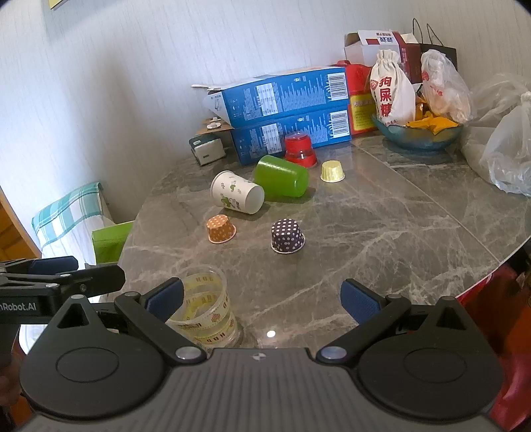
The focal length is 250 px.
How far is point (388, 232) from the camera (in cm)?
32.4
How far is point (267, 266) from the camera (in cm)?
33.6
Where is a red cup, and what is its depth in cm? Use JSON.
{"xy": [299, 152], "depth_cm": 52.2}
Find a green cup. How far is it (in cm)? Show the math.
Location: (282, 177)
Edges: (254, 170), (307, 187)
Apparent size = sqrt((307 - 254)^2 + (187 - 170)^2) = 56 px
Physical size: about 9.9 cm
Depth = focal length * physical size / apparent size = 250 * 9.9 / 56 = 44.2 cm
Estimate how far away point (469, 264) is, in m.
0.233
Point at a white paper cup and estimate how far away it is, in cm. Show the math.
Location: (233, 192)
Edges: (212, 182), (260, 206)
Apparent size = sqrt((260 - 212)^2 + (206 - 182)^2) = 54 px
Physical size: about 10.0 cm
Depth = focal length * physical size / apparent size = 250 * 10.0 / 54 = 46.3 cm
